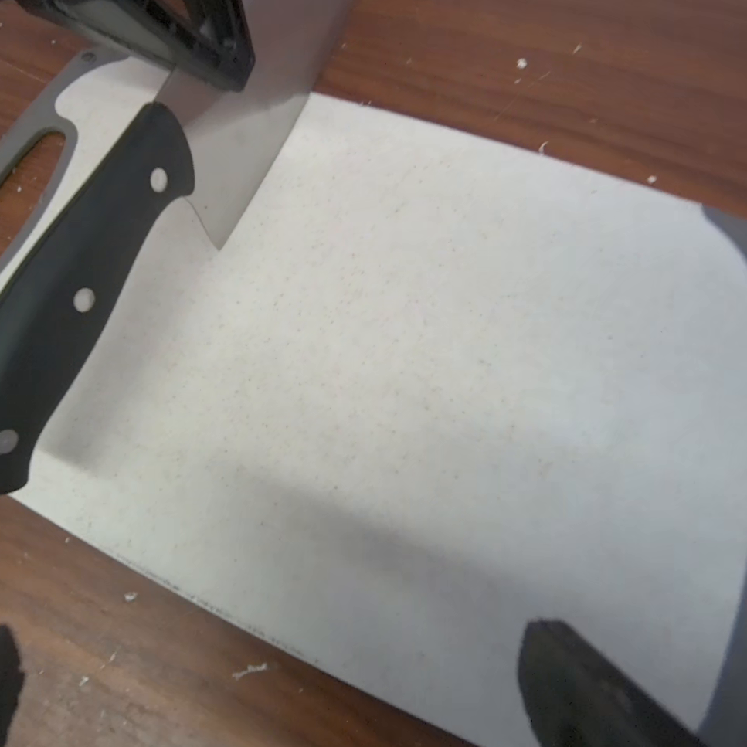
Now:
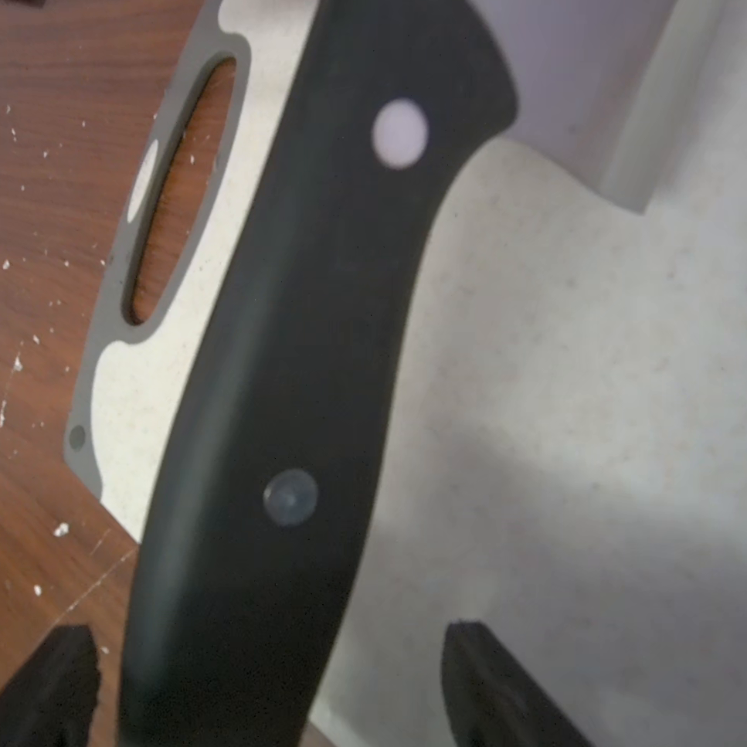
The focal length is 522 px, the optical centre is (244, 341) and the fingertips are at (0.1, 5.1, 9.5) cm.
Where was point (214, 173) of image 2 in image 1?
[41, 199]
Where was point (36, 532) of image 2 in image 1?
out of view
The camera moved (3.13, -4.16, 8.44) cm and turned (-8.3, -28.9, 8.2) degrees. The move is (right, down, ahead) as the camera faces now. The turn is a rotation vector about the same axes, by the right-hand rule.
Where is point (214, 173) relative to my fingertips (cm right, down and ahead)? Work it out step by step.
Same point in image 1: (41, 199)
Lens distortion: small
Corrected for the turn = (41, 199) rotated by (8.3, 28.9, -8.2) degrees = (288, 138)
Parallax in x = 288 - 214 = 74 px
Pixels from centre = 288 - 244 = 44 px
Depth = (focal length * move right - pixels from centre * move ahead) / parallax = (522 * 3.13 - 44 * 8.44) / 74 = (1633.86 - 371.36) / 74 = 1262.5 / 74 = 17.1 cm
Right of the camera: about -1.0 cm
Down from the camera: about -5.1 cm
Offset = (right, down, depth) - fingertips = (-1.0, -5.1, 17.1) - (0.1, 5.1, 9.5) = (-1.1, -10.2, 7.6) cm
Between the fingers? no
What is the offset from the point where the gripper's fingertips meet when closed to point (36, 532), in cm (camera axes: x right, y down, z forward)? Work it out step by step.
Same point in image 1: out of view, so can't triangulate
Estimated depth: about 19.9 cm
Right of the camera: about -8.0 cm
Down from the camera: about 6.8 cm
Offset = (right, down, depth) - fingertips = (-8.0, 6.8, 19.9) - (0.1, 5.1, 9.5) = (-8.1, 1.7, 10.4) cm
Between the fingers? no
